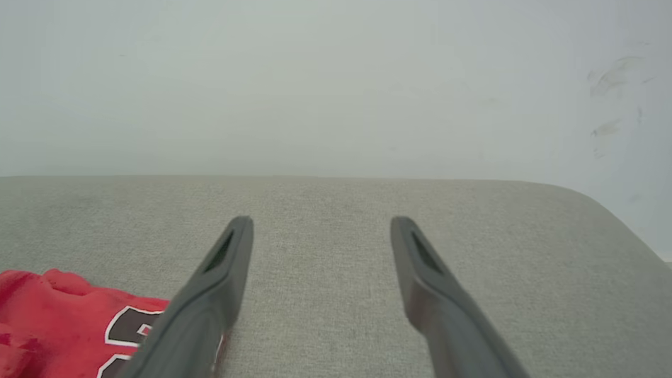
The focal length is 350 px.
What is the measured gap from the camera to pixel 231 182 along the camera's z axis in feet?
1.650

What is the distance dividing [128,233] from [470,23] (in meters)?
0.572

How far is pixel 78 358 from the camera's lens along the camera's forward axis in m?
0.213

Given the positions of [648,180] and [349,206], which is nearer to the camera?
[349,206]

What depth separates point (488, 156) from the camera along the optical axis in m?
0.665

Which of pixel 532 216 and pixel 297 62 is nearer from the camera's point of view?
pixel 532 216

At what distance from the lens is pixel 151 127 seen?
670mm

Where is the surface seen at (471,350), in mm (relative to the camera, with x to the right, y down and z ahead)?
(26, 31, 66)

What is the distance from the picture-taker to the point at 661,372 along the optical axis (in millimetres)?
255

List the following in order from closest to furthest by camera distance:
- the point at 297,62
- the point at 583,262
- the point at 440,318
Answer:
1. the point at 440,318
2. the point at 583,262
3. the point at 297,62

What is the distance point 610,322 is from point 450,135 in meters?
0.415

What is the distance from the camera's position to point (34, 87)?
2.110ft

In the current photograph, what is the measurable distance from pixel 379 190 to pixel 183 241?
0.853ft

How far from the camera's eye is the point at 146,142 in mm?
686

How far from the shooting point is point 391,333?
275 mm

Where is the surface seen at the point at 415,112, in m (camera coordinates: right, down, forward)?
(0.140, -0.135, 0.632)

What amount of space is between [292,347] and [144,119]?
58.6 cm

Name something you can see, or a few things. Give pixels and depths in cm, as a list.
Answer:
- pale wall [318, 61]: 59.7 cm
